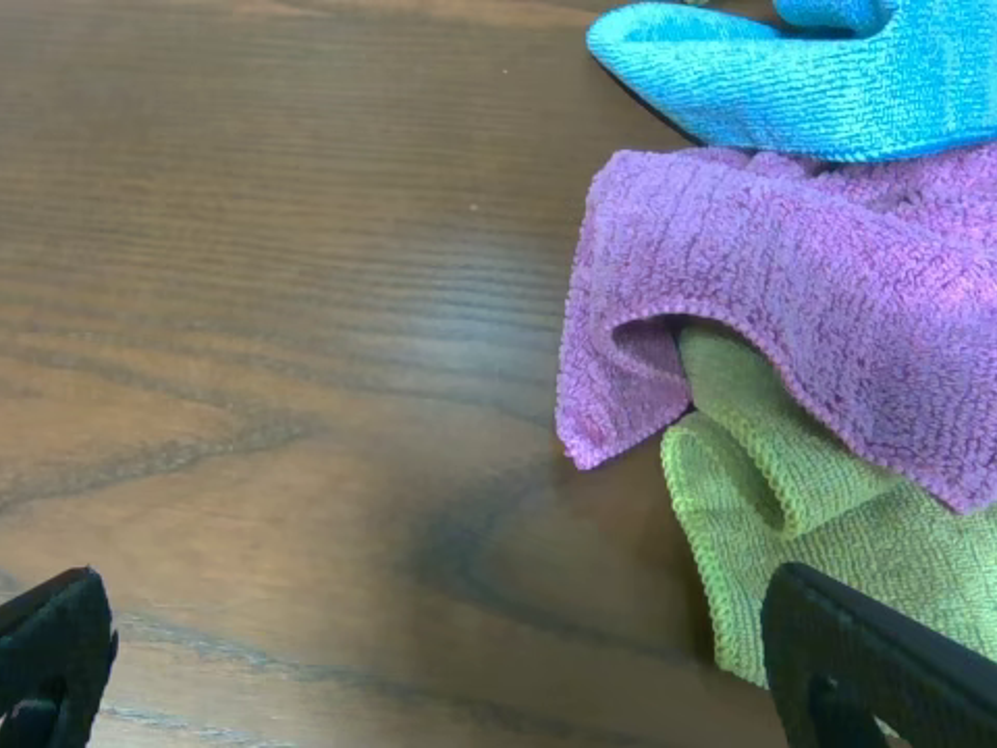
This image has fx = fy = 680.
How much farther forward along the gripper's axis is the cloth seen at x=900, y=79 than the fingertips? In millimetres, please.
Approximately 117 mm.
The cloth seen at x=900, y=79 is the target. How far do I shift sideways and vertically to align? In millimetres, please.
Slide 122 mm right and 68 mm up.
